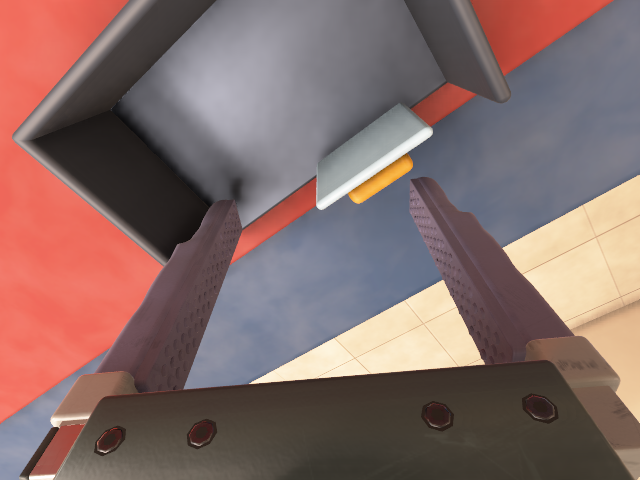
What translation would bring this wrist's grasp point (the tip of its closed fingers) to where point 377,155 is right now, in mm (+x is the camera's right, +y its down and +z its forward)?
(20, -15, -36)

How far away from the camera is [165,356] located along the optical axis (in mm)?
90

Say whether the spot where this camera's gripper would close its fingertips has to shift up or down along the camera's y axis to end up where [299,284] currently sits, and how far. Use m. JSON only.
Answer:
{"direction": "down", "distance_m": 0.046}

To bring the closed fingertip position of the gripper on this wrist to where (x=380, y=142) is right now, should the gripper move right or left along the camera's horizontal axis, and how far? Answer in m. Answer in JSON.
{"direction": "right", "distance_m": 0.022}

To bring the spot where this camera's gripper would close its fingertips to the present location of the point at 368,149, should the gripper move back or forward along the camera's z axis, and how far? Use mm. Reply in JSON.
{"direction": "back", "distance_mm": 25}

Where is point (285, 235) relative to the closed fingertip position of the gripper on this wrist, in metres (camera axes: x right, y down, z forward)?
(-0.022, 0.014, 0.048)

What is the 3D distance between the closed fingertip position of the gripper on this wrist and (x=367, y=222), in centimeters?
5.1

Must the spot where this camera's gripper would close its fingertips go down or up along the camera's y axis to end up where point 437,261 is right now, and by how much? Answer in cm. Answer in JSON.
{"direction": "down", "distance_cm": 2.4}

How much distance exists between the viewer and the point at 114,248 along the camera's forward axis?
210mm

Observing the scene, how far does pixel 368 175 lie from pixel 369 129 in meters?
0.04

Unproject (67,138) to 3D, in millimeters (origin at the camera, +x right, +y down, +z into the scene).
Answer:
(-95, -38, 133)

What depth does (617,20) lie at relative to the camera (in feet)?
0.52

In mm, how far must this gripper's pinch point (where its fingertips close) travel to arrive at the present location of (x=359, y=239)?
56

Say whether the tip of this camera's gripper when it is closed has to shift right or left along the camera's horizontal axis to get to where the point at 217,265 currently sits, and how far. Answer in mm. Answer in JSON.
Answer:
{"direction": "left", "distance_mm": 40}

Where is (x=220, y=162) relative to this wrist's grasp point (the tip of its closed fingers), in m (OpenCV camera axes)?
(-0.052, -0.023, 0.012)

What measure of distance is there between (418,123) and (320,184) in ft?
0.15

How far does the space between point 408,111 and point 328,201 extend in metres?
0.05

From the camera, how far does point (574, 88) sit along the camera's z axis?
173 millimetres

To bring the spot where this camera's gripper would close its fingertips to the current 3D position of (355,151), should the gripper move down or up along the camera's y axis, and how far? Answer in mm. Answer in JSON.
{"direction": "up", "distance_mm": 21}

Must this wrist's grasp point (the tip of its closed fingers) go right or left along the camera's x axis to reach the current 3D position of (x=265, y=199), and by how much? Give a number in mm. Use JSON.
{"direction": "left", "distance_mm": 31}
